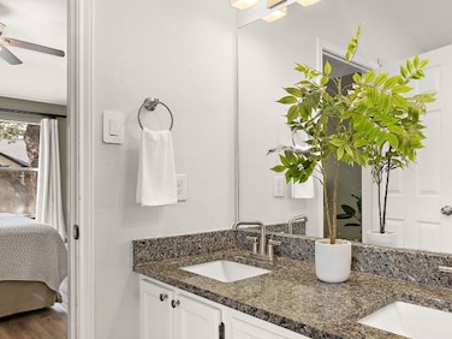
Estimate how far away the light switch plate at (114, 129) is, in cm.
163.7
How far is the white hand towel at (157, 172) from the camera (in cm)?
168.8
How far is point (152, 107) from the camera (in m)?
1.737
